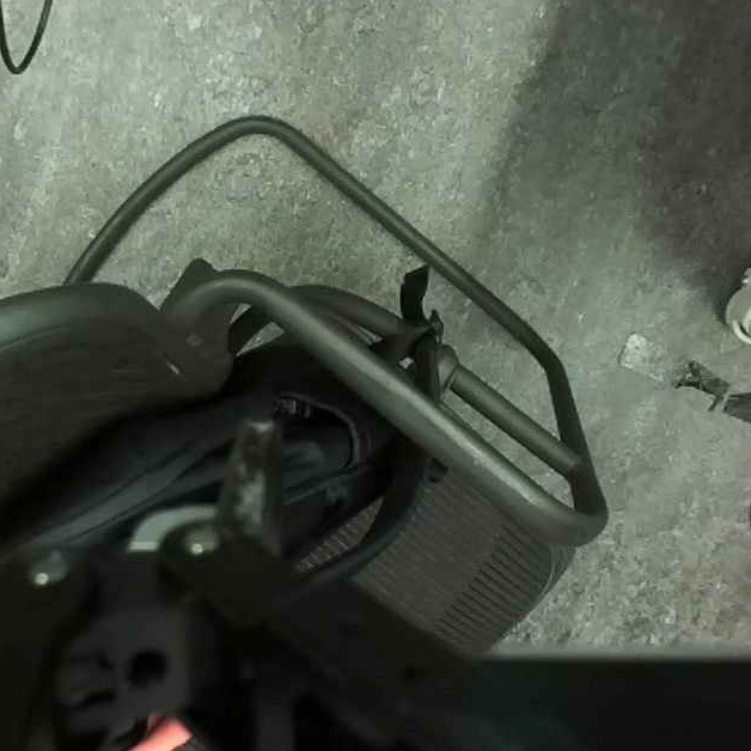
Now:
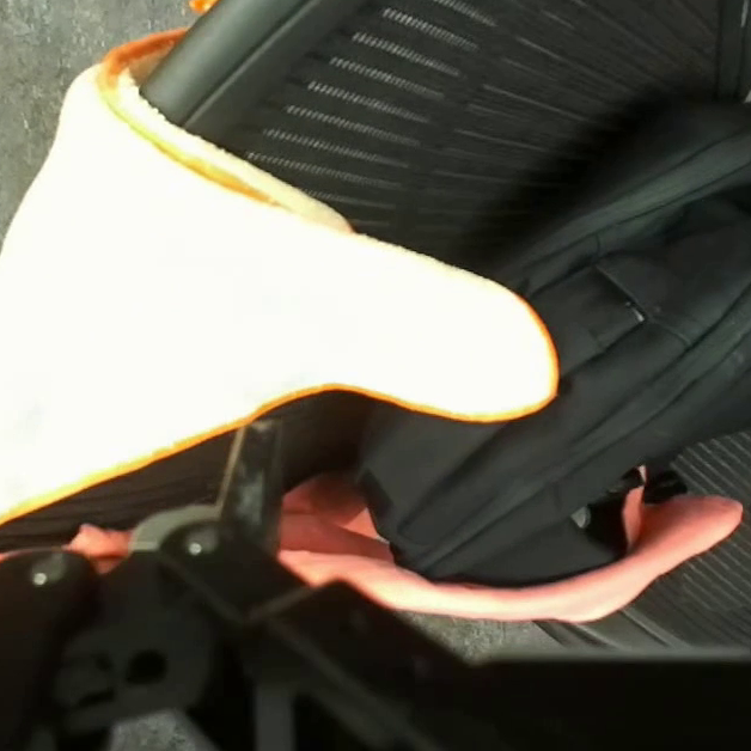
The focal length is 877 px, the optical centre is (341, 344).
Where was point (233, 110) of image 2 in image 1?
out of view
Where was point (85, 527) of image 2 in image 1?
out of view
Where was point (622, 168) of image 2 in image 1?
[73, 493]
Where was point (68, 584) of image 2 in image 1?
on the gripper
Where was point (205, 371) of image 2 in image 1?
out of view
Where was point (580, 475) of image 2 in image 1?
hidden
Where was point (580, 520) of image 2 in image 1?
hidden
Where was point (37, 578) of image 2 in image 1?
on the gripper
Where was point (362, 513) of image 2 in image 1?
out of view
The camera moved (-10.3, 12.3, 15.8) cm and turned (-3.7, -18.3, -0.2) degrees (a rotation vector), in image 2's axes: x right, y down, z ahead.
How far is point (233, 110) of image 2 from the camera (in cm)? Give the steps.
Same point in image 1: out of view, so can't triangulate
Depth by eye ≈ 24.8 cm
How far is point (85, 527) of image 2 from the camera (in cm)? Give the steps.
Same point in image 1: out of view, so can't triangulate
Depth by eye ≈ 37.9 cm
